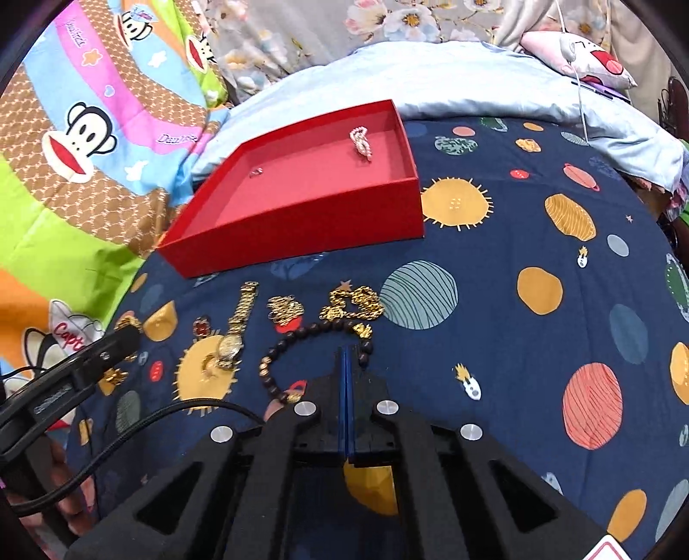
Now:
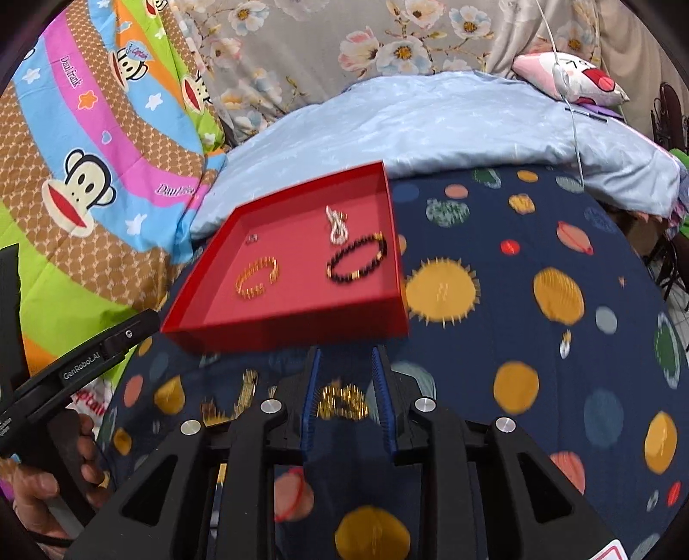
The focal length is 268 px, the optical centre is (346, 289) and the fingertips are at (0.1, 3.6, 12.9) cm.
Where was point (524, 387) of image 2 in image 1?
[548, 292]
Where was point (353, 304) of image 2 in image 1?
[368, 189]
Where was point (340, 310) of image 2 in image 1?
[354, 198]
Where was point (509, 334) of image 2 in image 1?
[526, 243]
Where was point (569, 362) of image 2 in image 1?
[588, 276]
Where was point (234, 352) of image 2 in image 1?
[233, 267]
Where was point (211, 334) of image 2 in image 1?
[214, 243]
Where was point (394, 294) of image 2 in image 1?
[411, 179]
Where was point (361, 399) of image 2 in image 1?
[375, 300]
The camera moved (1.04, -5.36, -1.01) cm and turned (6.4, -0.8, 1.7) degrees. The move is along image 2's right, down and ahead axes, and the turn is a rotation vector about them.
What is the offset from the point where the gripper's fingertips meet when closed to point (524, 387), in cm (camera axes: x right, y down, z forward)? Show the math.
In image 1: (548, 292)
Lens distortion: too large to triangulate
Depth ≈ 14.2 cm
Right of the camera ≈ 12.1 cm
Down from the camera ≈ 6.6 cm
From the fingertips = (right, down, depth) − fingertips = (12.1, 6.6, 14.2) − (0.1, 3.6, 12.9) = (12.0, 3.0, 1.3) cm
Would closing now pinch that exact spot? no
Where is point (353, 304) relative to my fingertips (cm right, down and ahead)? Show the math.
In image 1: (368, 189)
Lens distortion: small
Corrected for the turn = (368, 189) rotated by (-6.4, 0.8, -1.7) degrees = (369, 221)
Parallax in y = 221 − 304 = -83 px
Pixels from centre = 221 − 289 = -68 px
Depth = (focal length × move down − pixels from centre × move ahead) / parallax = (268 × (-5.36) − (-68) × (-1.01)) / (-83) = (-1436.48 − 68.68) / (-83) = -1505.16 / (-83) = 18.1 cm
Right of the camera = (x − centre x) × depth / focal length = (353 − 346) × 18.1 / 268 = 0.5 cm
Down from the camera = (y − centre y) × depth / focal length = (304 − 289) × 18.1 / 268 = 1.0 cm
From the fingertips = (right, down, depth) − fingertips = (0.5, 1.0, 18.1) − (0.1, 3.6, 12.9) = (0.4, -2.6, 5.2) cm
Would closing now pinch that exact spot? no
